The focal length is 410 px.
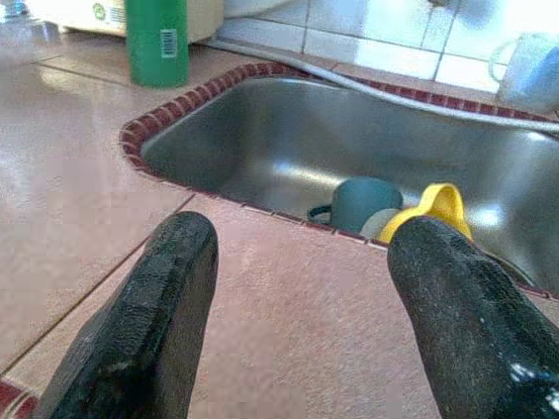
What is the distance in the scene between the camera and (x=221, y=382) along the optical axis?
0.152 m

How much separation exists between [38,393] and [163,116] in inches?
10.20

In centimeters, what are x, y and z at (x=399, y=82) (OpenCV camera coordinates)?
(15.5, -16.4, 52.6)

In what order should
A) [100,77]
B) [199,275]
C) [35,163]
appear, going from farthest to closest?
[100,77] → [35,163] → [199,275]

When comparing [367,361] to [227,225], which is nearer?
[367,361]

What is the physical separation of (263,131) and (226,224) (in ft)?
1.053

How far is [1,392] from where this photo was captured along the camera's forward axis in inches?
5.56

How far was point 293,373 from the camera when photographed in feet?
0.521

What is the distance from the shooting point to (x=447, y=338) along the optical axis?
7.6cm

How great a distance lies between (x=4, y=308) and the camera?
0.168 metres

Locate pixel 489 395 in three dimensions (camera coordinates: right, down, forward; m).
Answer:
(0.032, 0.029, 0.063)

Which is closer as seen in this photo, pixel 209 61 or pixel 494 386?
pixel 494 386

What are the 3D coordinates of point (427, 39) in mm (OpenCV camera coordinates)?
(193, -223, 533)

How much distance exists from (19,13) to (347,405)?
0.592 meters

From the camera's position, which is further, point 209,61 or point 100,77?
point 209,61

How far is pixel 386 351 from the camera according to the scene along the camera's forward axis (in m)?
0.172

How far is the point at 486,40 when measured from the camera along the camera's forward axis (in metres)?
0.513

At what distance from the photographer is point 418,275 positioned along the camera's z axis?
90 mm

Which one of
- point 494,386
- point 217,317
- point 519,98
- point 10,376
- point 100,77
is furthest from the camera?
point 519,98

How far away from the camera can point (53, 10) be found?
484 mm

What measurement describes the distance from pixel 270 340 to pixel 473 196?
435mm

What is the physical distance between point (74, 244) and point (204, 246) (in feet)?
0.470

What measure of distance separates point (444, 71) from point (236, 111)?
0.288 meters
